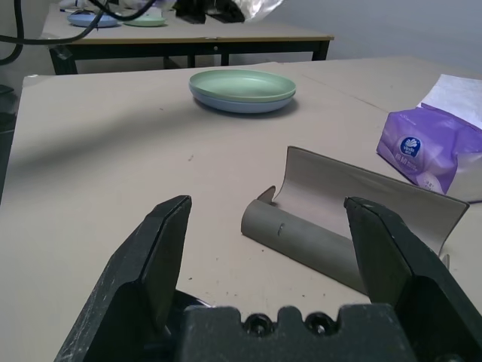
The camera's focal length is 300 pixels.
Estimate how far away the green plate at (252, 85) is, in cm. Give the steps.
Physical size ≈ 18.6 cm
Edges: (189, 82), (295, 88)
Size in pixels = √((295 - 189)² + (88 - 82)²) = 106 px
Distance = focal length · physical size / size in pixels = 300 · 18.6 / 106 = 52.6 cm
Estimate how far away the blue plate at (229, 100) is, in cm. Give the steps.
Physical size ≈ 14.7 cm
Edges: (194, 97), (283, 106)
Size in pixels = √((283 - 194)² + (106 - 97)²) = 89 px
Distance = focal length · physical size / size in pixels = 300 · 14.7 / 89 = 49.6 cm
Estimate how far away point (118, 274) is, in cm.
7.7
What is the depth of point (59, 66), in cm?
86.1
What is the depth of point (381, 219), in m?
0.10
